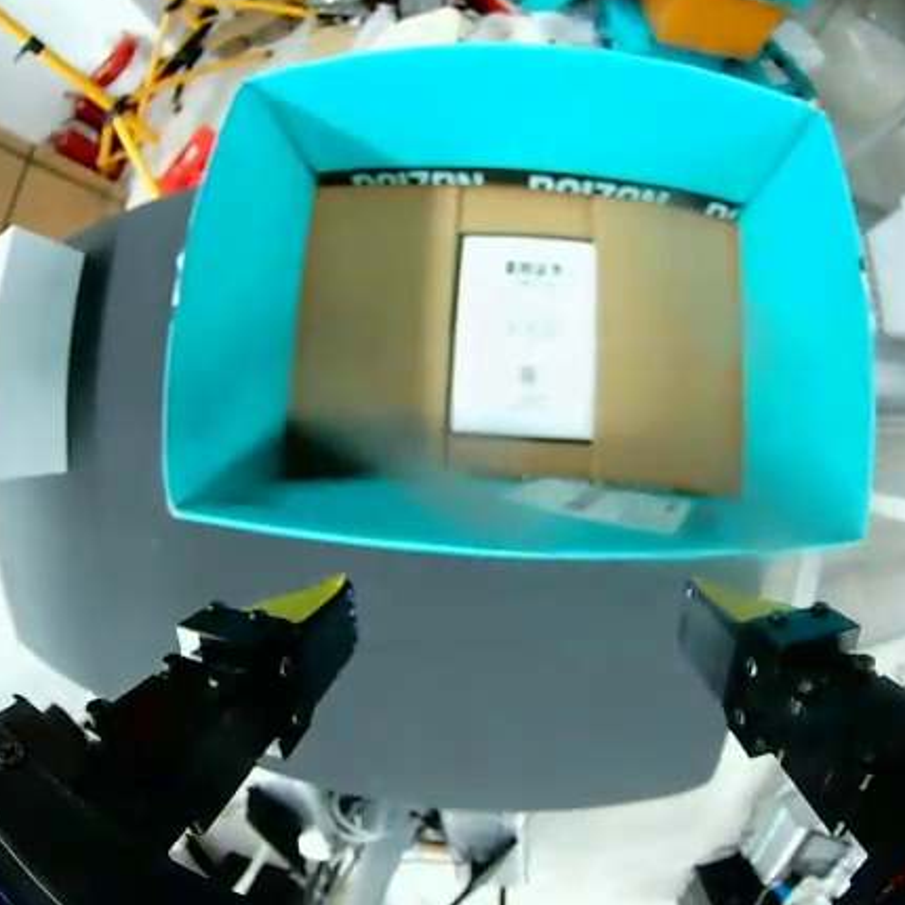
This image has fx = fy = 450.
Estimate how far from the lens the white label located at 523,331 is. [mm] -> I'd estimate 348 millimetres.
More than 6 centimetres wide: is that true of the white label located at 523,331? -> yes
